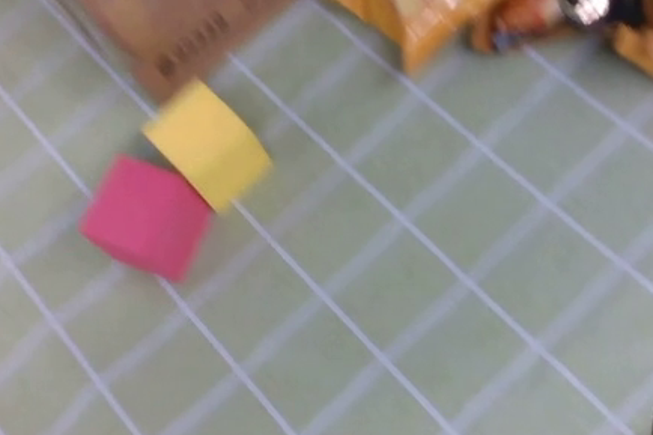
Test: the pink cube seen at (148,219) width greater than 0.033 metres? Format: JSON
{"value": true}
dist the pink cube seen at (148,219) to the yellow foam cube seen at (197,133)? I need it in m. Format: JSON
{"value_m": 0.045}
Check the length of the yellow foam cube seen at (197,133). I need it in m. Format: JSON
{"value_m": 0.053}
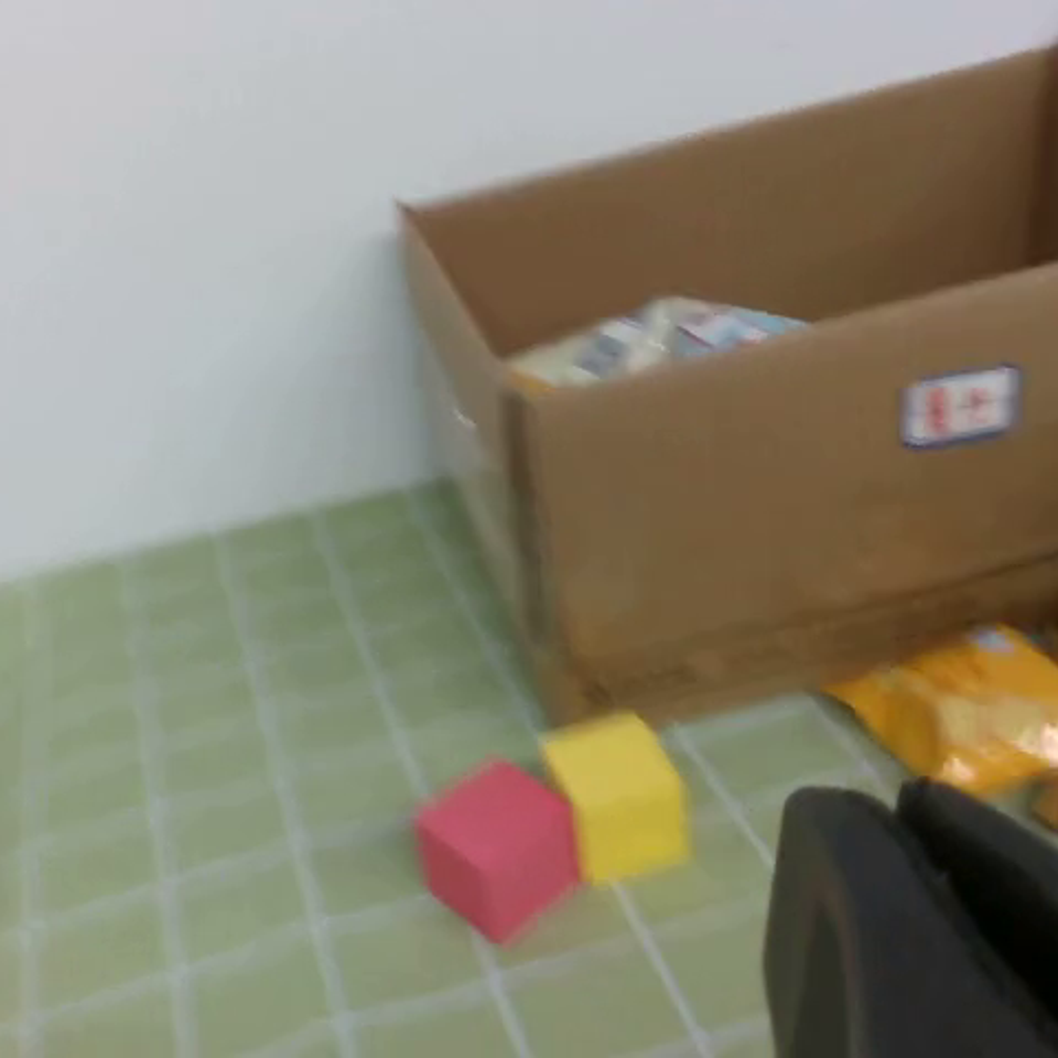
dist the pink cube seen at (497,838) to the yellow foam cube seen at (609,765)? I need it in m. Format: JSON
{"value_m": 0.048}
